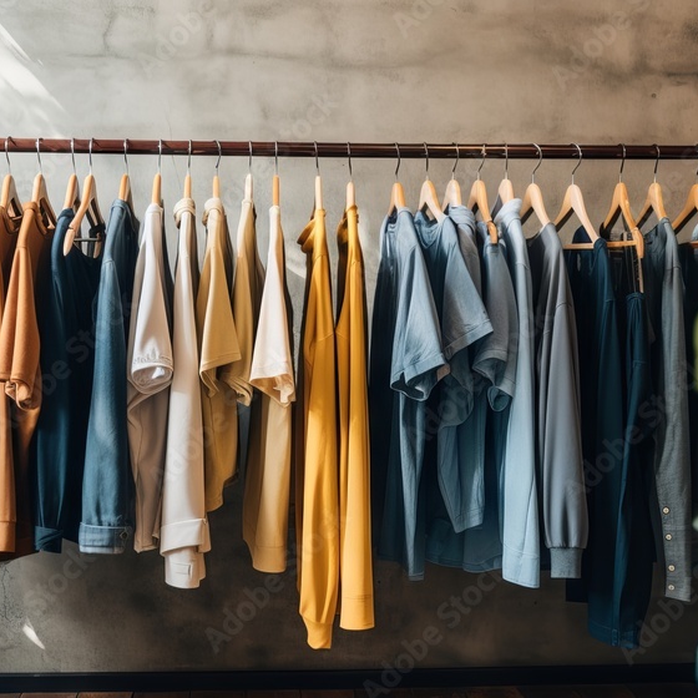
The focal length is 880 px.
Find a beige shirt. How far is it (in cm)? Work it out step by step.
Location: (186, 423)
Opposite edges: (182, 587), (186, 198)
Span in the image = √((186 - 182)² + (587 - 198)²) = 389 px
True span ≈ 69.8 cm
Depth = focal length × true span / span in the image = 880 × 69.8 / 389 = 157.9 cm
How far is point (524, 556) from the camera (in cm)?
159.7
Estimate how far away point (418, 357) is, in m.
1.536
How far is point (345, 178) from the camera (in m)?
2.259
